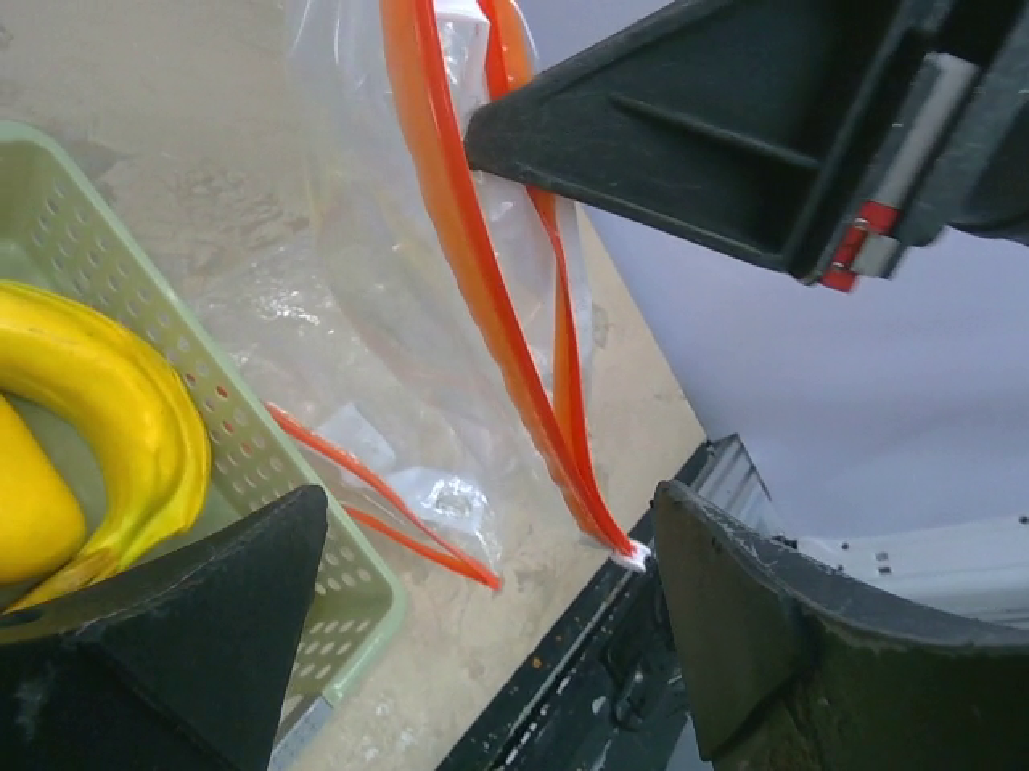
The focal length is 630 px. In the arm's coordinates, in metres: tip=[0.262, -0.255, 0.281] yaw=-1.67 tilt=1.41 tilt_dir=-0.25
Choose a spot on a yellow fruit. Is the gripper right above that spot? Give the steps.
Yellow fruit: at (40, 514)
Where the gripper would land: (166, 630)
Gap right in the picture ≈ -0.072 m
Gap up in the picture ≈ 0.033 m
Picture right, in the arm's axes = (cos(yaw), sin(yaw)) = (cos(-1.67), sin(-1.67)) = (-0.099, -0.995)
Picture up, in the arm's axes = (-sin(yaw), cos(yaw)) = (0.995, -0.099)
Move = gap right × picture right + gap up × picture up = -0.072 × (-0.099, -0.995) + 0.033 × (0.995, -0.099) = (0.040, 0.068) m
Target = tip + move = (0.262, -0.255) + (0.040, 0.068) = (0.302, -0.187) m
Distance to move = √(0.040² + 0.068²) = 0.079 m
Lined up (within 0.02 m)? 0.079 ≥ 0.02, so no
